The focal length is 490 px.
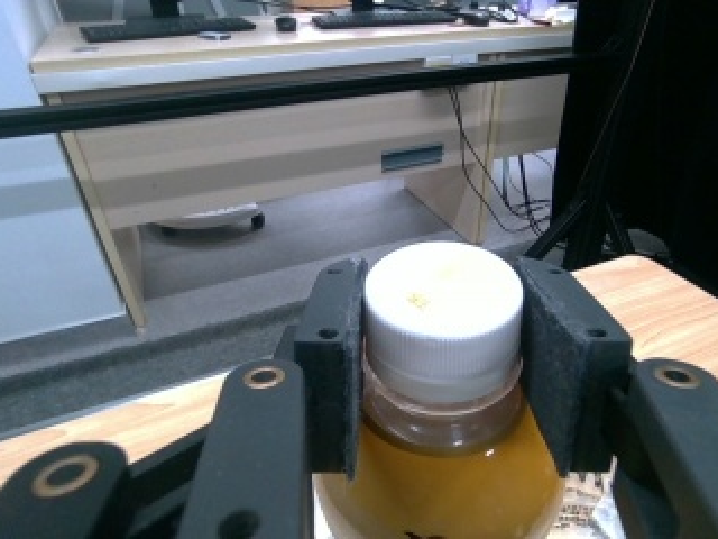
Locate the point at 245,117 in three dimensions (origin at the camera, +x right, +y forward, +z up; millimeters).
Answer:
(-296, 1302, 399)

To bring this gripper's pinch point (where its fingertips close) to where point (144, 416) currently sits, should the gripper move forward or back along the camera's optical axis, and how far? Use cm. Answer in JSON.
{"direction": "forward", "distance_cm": 32.1}

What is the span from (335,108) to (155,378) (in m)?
0.875

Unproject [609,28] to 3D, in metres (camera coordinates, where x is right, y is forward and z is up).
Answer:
(0.651, 1.221, 0.628)

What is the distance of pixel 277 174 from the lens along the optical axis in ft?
4.653

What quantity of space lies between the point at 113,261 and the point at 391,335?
144.0 centimetres

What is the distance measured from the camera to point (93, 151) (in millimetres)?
1215

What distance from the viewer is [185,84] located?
1.169m

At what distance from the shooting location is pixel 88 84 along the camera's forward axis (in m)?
1.106

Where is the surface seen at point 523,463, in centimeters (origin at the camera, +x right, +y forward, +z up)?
(2.9, 8.3, -3.4)

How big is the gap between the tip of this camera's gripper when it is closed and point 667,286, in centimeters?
56.9

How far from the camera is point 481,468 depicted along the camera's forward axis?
0.264ft

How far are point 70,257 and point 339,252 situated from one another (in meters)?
0.839

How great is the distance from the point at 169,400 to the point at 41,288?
109.1 cm

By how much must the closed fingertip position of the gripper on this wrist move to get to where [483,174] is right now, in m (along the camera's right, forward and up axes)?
(0.416, 1.550, 0.337)

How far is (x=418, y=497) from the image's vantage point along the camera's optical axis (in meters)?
0.081

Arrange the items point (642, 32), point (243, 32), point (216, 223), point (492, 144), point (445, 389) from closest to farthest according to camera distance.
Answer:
point (445, 389), point (642, 32), point (243, 32), point (492, 144), point (216, 223)

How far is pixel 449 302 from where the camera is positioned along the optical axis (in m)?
0.084

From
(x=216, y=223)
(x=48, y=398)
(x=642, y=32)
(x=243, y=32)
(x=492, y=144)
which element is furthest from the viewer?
(x=216, y=223)

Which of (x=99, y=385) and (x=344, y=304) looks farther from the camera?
(x=99, y=385)

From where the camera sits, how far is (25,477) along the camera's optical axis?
0.182 feet

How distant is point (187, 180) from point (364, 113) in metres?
0.527

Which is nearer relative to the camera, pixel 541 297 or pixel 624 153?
pixel 541 297

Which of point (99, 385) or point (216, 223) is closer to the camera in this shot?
point (99, 385)

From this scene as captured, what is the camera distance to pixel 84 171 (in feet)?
4.009

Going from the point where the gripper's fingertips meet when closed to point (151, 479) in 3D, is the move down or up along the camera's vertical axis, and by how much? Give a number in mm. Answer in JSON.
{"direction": "down", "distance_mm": 20}

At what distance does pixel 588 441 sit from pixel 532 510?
0.019 meters
